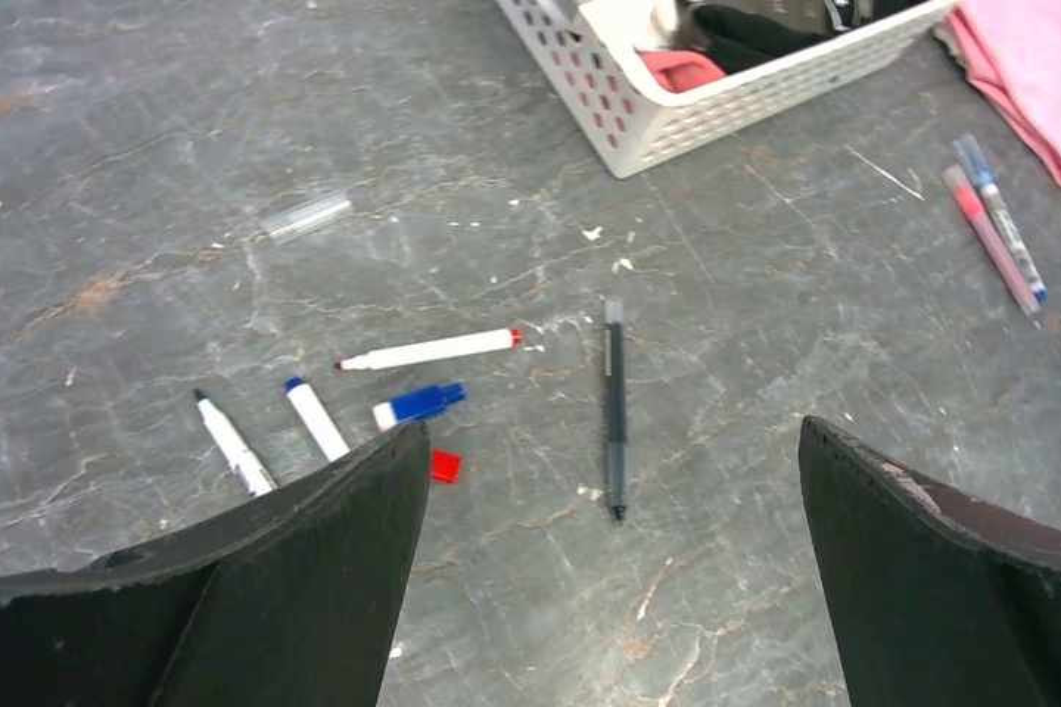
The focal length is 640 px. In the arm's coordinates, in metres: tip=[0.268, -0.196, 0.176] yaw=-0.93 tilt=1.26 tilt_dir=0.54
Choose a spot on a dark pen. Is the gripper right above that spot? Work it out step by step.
Dark pen: at (613, 335)
Going straight down, the gripper lands at: (504, 515)
Error right in the picture ≈ 0.050 m
Error up in the picture ≈ 0.094 m
Picture right, in the arm's axes = (cos(yaw), sin(yaw)) = (cos(-0.93), sin(-0.93)) = (0.598, -0.802)
Picture up, in the arm's axes = (-sin(yaw), cos(yaw)) = (0.802, 0.598)
Move = error right × picture right + error up × picture up = 0.050 × (0.598, -0.802) + 0.094 × (0.802, 0.598) = (0.105, 0.016) m
Goal = tip + move = (0.268, -0.196) + (0.105, 0.016) = (0.373, -0.180) m
Length of the move = √(0.105² + 0.016²) = 0.106 m
Lined up (within 0.02 m)? 0.106 ≥ 0.02, so no
